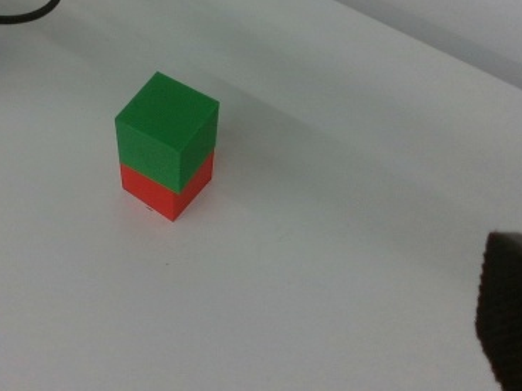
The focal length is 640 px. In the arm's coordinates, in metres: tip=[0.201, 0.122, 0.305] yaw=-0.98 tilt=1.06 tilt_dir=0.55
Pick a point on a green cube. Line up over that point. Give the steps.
Green cube: pixel (165, 122)
Where the gripper would land: below the image
Offset right in the image ~ -0.021 m
Offset up in the image ~ 0.229 m
Image right, in the arm's axes = (cos(yaw), sin(yaw)) = (cos(-0.98), sin(-0.98)) = (0.557, -0.830)
Image up, in the arm's axes = (-sin(yaw), cos(yaw)) = (0.830, 0.557)
Move = offset right * image right + offset up * image up = -0.021 * (0.557, -0.830) + 0.229 * (0.830, 0.557) = (0.178, 0.145) m
Goal = tip + move = (0.201, 0.122) + (0.178, 0.145) = (0.379, 0.267) m
Distance to move = sqrt(0.178**2 + 0.145**2) = 0.230 m
Already lined up (within 0.02 m)? 0.230 >= 0.02, so no
